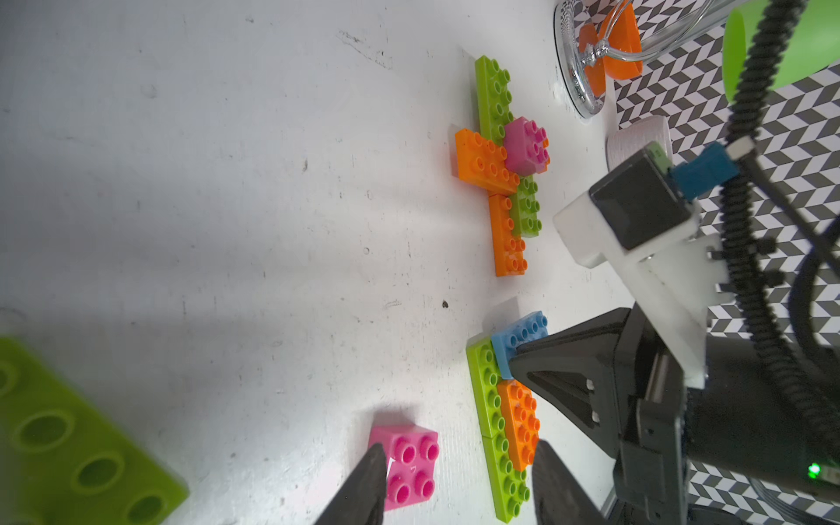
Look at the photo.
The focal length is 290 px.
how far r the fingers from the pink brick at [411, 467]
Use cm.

roughly 7.0 centimetres

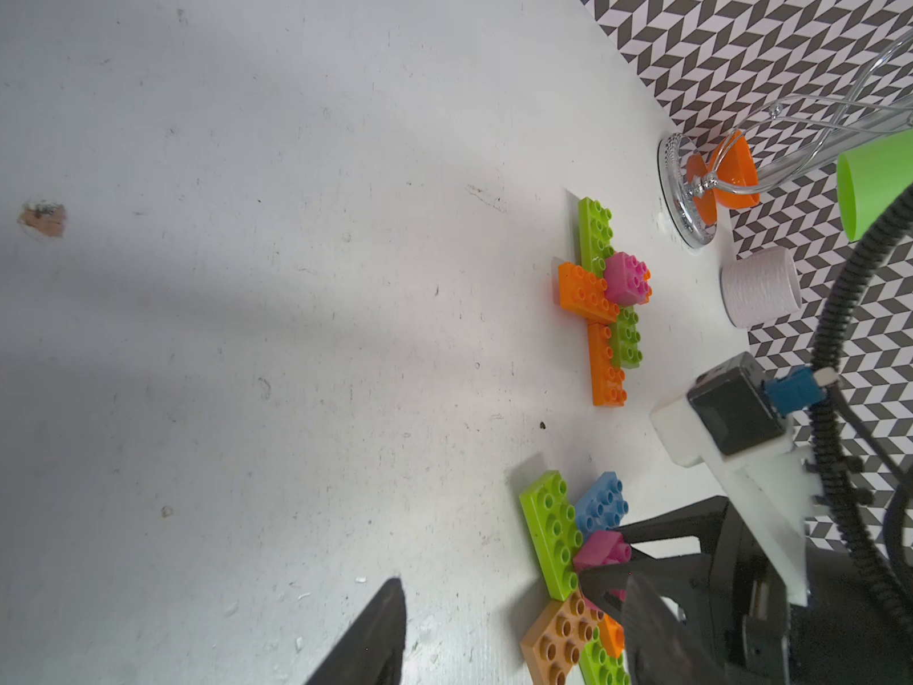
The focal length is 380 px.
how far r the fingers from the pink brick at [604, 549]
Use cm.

roughly 16.1 centimetres

